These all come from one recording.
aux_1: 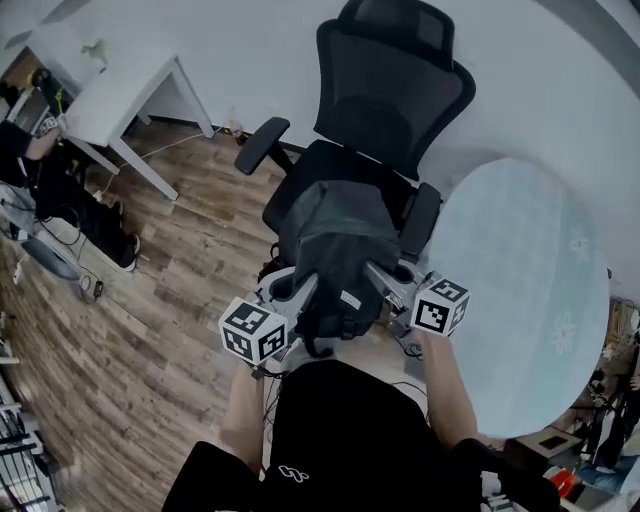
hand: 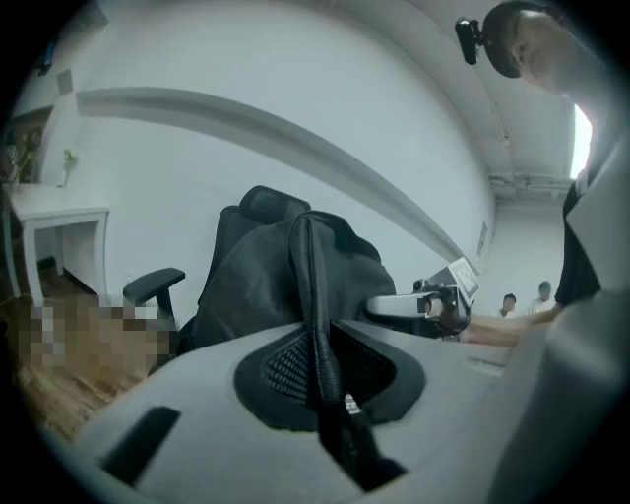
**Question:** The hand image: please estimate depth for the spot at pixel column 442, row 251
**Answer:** 139.8 centimetres.

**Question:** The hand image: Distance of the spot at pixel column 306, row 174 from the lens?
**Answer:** 81.3 centimetres.

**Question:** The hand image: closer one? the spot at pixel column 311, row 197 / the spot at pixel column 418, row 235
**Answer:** The spot at pixel column 311, row 197.

